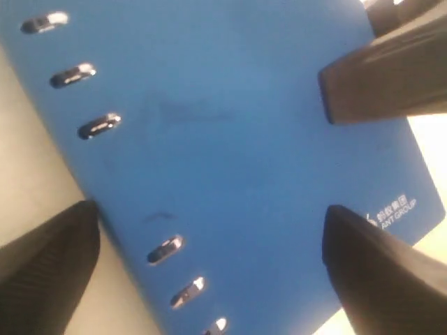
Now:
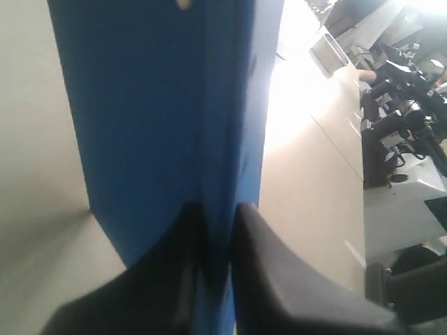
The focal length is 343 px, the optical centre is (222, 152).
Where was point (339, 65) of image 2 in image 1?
out of view
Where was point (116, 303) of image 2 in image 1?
on the gripper
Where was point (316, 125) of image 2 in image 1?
out of view
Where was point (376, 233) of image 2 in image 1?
out of view
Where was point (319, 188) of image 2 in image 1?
out of view
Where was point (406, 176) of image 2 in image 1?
out of view
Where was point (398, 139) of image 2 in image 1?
out of view
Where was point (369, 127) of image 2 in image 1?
out of view
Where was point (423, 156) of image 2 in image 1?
out of view
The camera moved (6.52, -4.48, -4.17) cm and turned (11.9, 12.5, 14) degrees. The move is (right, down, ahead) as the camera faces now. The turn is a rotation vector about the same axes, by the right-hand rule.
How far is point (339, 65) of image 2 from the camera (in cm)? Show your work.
Match in image 1: out of view, so can't triangulate
Depth ≈ 132.6 cm
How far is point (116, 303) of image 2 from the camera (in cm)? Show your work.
Match in image 1: it moves with the camera, so can't triangulate
Depth ≈ 5.8 cm
